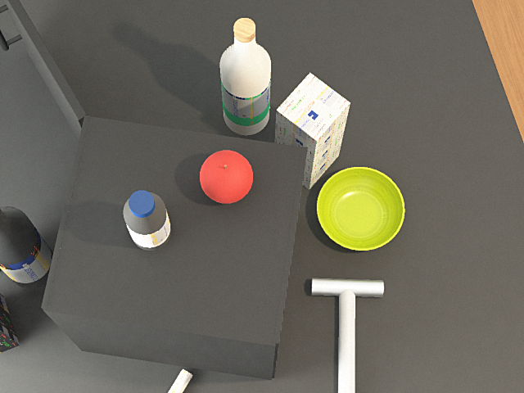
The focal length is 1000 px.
1. Estimate the distance from the camera to the hammer @ (347, 320). (in centimeters) Answer in JSON.
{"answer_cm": 153}
2. How much distance separates the camera from the bottle @ (147, 220) in centimeters? Answer in JSON.
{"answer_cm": 119}
3. How far away from the viewer does the bowl @ (360, 208) sit in centimeters? Answer in JSON.
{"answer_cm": 161}
4. So how far is the hammer @ (347, 320) from the box @ (313, 124) in centimeters? Answer in JSON.
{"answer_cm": 31}
5. Straight-line distance, the bowl @ (360, 208) to the bottle @ (147, 220) in centimeters? Answer in JSON.
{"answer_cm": 51}
6. What's the straight distance from the spot at (244, 47) over to the spot at (124, 273) in centimeters? Answer in JSON.
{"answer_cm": 37}
